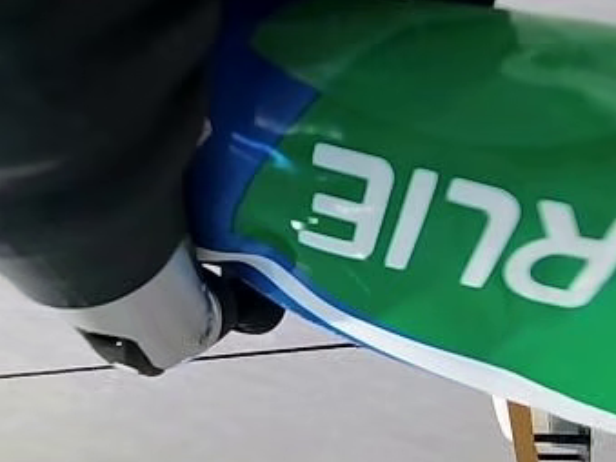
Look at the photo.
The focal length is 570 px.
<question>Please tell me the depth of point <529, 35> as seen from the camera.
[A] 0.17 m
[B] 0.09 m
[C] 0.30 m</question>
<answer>B</answer>
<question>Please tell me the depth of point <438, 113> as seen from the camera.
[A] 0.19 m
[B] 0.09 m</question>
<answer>B</answer>
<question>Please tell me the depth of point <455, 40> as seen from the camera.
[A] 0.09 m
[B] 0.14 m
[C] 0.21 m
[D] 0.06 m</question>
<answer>A</answer>
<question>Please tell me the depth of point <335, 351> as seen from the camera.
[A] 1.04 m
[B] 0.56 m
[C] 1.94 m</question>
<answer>B</answer>
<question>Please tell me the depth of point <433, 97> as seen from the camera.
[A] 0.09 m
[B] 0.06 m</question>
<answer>A</answer>
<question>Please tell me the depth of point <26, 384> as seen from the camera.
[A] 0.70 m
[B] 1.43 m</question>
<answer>A</answer>
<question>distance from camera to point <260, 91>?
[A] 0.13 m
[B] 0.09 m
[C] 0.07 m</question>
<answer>B</answer>
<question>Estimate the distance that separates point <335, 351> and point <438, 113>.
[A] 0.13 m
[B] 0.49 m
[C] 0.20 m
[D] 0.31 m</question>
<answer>B</answer>
